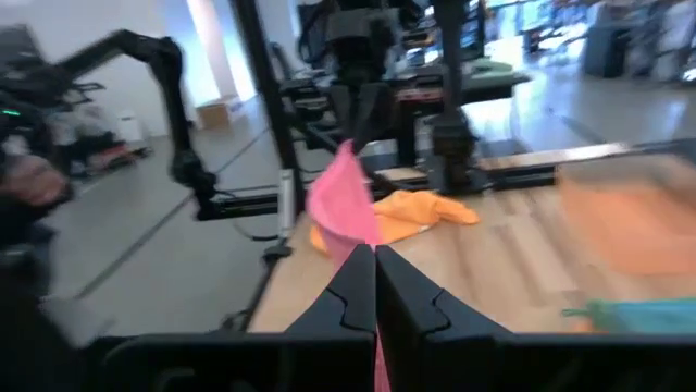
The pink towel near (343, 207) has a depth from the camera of 0.16 meters.
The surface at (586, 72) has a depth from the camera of 4.35 meters.
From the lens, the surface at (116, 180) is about 3.89 meters away.
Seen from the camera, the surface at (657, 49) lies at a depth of 3.72 meters.
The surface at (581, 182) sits 0.68 meters from the camera.
